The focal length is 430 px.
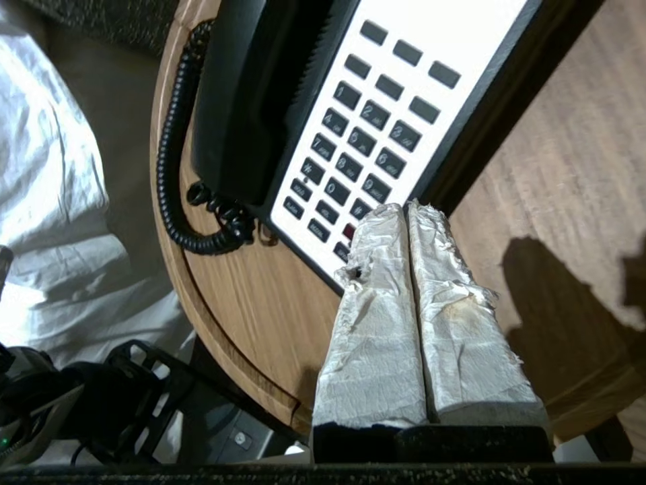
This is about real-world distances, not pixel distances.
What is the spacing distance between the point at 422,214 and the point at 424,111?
4.05 inches

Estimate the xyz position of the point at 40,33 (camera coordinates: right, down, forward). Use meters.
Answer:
(-0.273, -0.204, 0.451)

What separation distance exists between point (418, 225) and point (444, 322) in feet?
0.103

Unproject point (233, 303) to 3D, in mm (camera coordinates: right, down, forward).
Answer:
(-67, 47, 341)

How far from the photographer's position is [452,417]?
0.225 feet

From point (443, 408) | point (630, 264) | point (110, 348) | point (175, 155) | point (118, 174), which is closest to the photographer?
point (443, 408)

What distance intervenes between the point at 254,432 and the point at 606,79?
0.467 metres

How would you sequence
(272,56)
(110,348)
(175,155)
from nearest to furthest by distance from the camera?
(272,56) → (175,155) → (110,348)

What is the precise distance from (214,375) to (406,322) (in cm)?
55.5

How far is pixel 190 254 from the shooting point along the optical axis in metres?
0.367

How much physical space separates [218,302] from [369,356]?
28.8 cm

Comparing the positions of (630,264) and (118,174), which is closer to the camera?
(630,264)

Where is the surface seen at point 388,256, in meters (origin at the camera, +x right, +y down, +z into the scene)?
(0.015, 0.003, 0.096)

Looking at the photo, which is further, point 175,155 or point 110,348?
point 110,348

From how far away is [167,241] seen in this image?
1.225ft

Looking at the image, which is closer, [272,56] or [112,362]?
[272,56]

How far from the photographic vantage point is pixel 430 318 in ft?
0.273

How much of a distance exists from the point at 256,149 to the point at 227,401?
0.372 m

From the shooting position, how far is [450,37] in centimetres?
18.6

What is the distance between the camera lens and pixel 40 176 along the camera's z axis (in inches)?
19.69

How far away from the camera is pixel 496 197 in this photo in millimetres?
222

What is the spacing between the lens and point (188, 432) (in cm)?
53.3

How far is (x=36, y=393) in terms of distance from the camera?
0.433 meters
